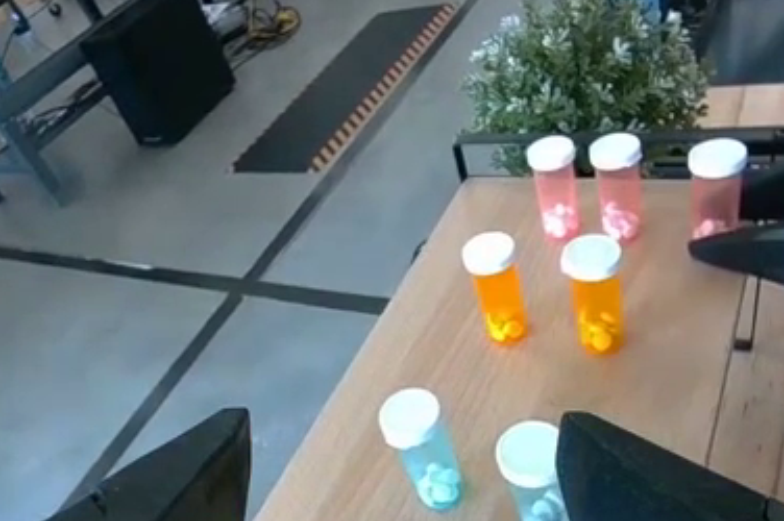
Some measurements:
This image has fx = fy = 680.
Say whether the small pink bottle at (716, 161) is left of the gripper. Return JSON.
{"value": false}
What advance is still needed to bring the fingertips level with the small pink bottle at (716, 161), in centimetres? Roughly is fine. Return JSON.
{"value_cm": 26}
